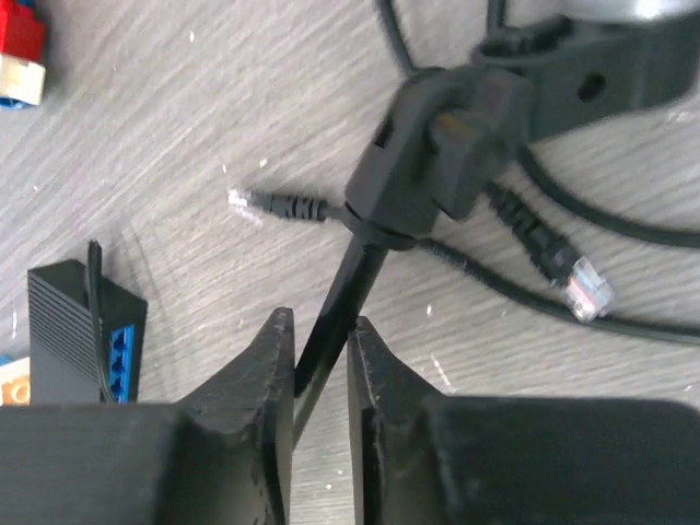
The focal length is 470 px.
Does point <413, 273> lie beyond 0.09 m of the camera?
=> yes
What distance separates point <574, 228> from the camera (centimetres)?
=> It's 14.7 cm away.
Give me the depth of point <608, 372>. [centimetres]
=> 15.1 cm from the camera.
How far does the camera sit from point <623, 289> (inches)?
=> The camera is 5.7 in from point <623, 289>.
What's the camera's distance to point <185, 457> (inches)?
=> About 1.5 in from the camera.
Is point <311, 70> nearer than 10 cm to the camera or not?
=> no
